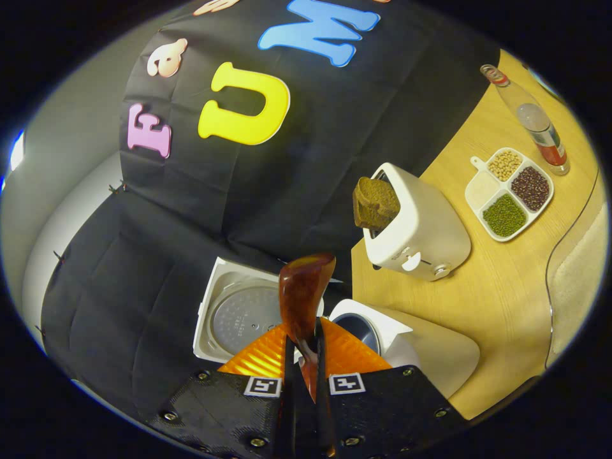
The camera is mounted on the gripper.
- Quick one: the glossy brown wooden spoon located at (304, 299) or the white toaster located at (422, 236), which is farther out from the camera?
= white toaster
- Estimate the depth separation of point (175, 132) relative to the raised lid located at (240, 319). In inches, please. Leave out the unit.
= 10.6
- Which sits in front relative to the camera, point (262, 222) or point (257, 336)?
= point (257, 336)
- Q: distance between the glossy brown wooden spoon located at (304, 299) and the raised lid located at (240, 319)? In inches, please. Leave out the unit.
= 12.2
- I need the actual distance from point (257, 336) to the white toaster located at (422, 236), not the on-screen one. In inches, please. Leave out the unit.
= 13.9
